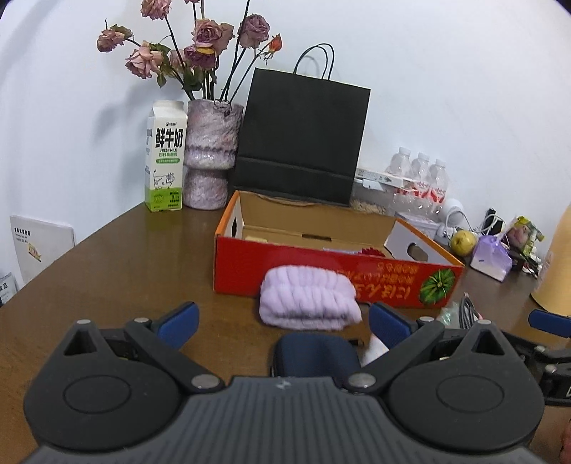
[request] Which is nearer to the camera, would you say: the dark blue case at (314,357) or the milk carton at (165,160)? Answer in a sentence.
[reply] The dark blue case is closer to the camera.
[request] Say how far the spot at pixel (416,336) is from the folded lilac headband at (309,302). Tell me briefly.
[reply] Best guess: 6.4 in.
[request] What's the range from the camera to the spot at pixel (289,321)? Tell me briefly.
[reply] 9.7 in.
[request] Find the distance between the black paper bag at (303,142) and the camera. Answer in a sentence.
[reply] The camera is 20.9 in from the black paper bag at (303,142).
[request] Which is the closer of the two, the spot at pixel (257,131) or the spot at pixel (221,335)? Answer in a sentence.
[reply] That's the spot at pixel (221,335).
